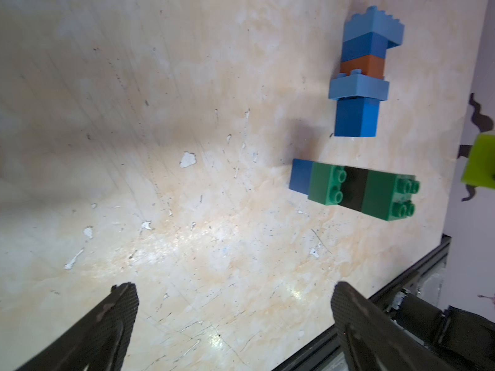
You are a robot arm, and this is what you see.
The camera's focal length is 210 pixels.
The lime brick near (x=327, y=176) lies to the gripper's right.
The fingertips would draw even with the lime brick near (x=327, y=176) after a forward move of 8.8 cm.
